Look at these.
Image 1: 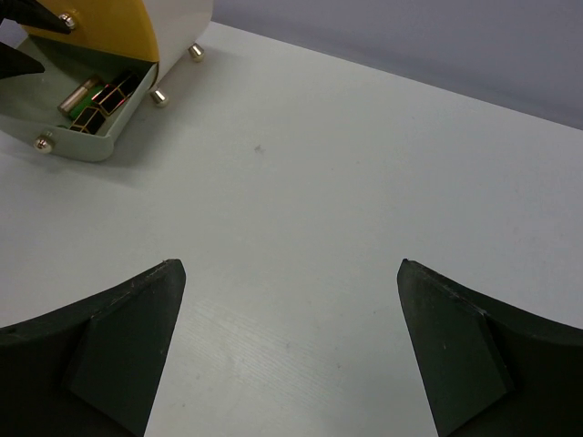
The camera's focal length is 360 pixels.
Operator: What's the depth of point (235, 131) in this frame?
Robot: 52.8 centimetres
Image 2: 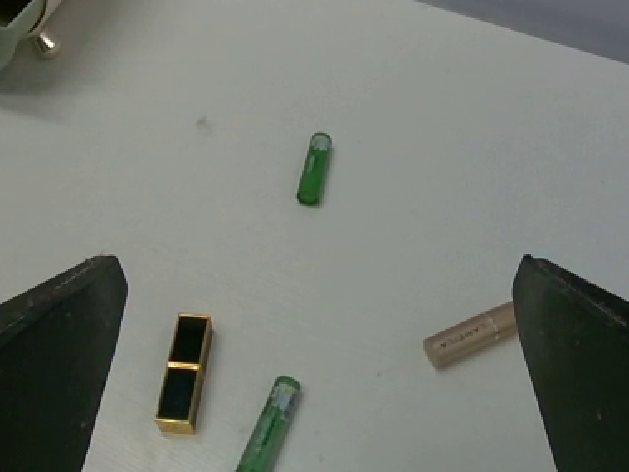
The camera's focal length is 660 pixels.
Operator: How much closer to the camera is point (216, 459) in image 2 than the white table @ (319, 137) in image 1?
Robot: 9.8 centimetres
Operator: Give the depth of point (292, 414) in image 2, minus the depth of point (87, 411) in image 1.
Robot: 35.9 centimetres
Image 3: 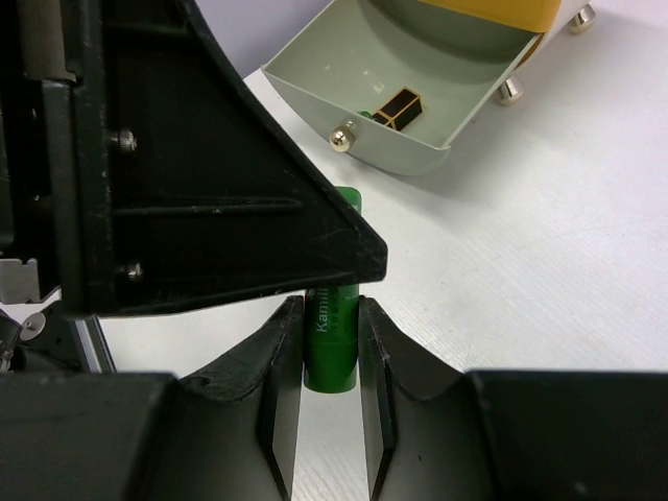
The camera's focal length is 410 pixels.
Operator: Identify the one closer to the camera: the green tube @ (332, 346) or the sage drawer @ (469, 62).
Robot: the green tube
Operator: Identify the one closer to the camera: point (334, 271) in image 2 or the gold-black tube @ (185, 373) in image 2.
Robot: the gold-black tube @ (185, 373) in image 2
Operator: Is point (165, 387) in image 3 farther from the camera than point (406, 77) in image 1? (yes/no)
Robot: no
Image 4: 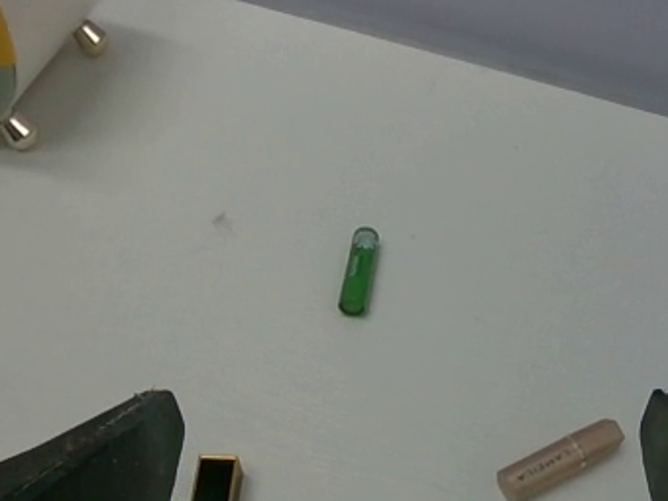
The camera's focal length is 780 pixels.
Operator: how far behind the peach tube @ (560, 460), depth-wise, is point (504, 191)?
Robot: 16.2 centimetres
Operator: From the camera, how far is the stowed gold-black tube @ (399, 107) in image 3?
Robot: 39.3 centimetres
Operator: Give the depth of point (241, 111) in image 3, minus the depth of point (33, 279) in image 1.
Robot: -30.3 centimetres
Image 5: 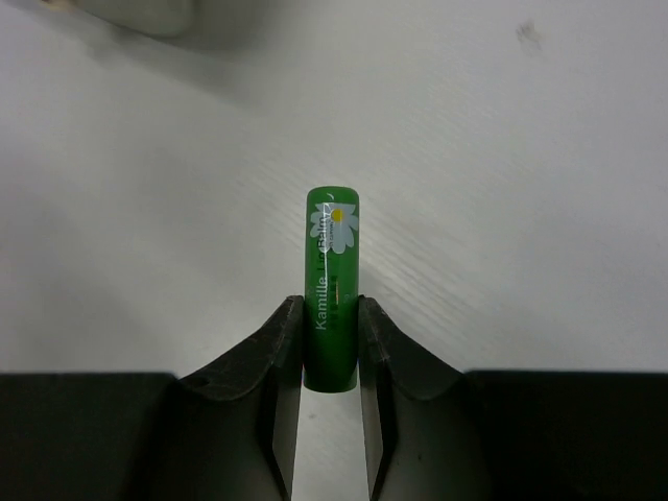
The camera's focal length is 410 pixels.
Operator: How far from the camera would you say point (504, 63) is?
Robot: 22.4 centimetres
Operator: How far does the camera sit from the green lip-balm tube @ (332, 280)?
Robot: 13.5 centimetres
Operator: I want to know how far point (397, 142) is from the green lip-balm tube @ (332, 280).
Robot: 11.9 centimetres
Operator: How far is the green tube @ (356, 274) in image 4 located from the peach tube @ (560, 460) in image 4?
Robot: 18.3 centimetres
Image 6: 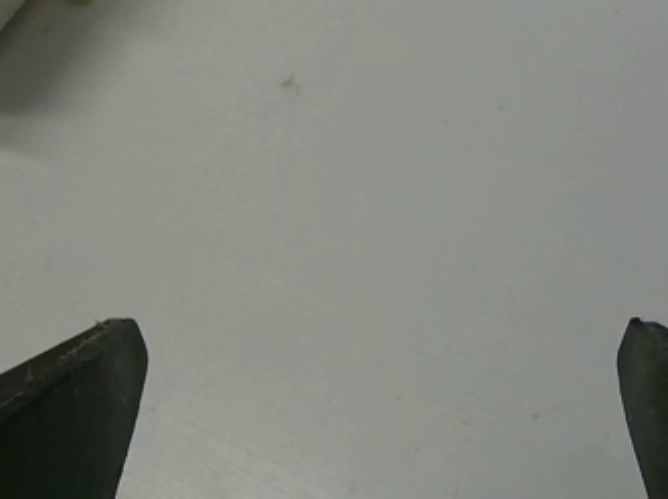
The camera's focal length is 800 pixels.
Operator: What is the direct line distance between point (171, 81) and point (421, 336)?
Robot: 25.1 centimetres
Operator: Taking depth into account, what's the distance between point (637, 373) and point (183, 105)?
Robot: 43.5 centimetres
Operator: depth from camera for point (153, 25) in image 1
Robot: 44.1 centimetres
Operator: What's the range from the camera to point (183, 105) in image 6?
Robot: 52.7 centimetres
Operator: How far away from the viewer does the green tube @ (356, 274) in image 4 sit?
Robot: 52.7 centimetres
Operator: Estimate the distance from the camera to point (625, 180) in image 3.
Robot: 33.3 centimetres
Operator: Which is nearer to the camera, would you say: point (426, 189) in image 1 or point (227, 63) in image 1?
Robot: point (426, 189) in image 1
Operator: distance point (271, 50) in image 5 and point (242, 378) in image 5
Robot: 22.5 centimetres
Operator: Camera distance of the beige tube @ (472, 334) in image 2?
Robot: 45.5 centimetres
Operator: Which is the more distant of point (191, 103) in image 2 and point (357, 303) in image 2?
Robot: point (191, 103) in image 2
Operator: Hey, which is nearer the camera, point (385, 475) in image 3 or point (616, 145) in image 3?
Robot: point (385, 475) in image 3
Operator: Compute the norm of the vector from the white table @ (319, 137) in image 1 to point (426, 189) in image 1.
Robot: 16.7 centimetres
